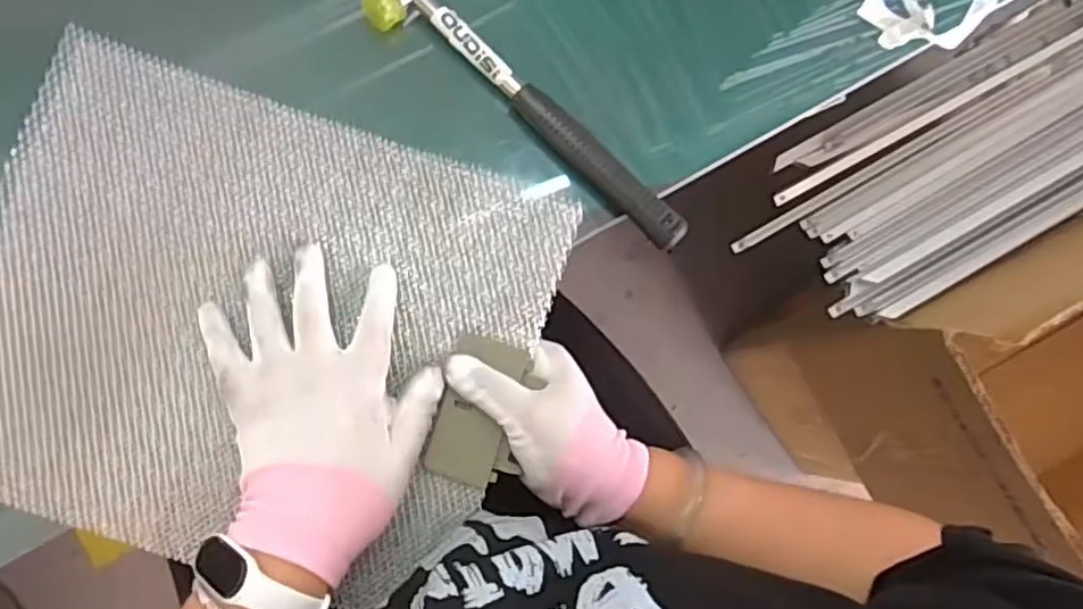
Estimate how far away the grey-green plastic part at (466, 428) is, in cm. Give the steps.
Edge pixels: (507, 343), (464, 486)
Real span ≈ 9.0 cm
Span in pixels = √((507 - 464)² + (486 - 343)²) = 149 px
Focal length ≈ 720 px
Depth = focal length × real span / span in pixels = 720 × 9.0 / 149 = 43.5 cm
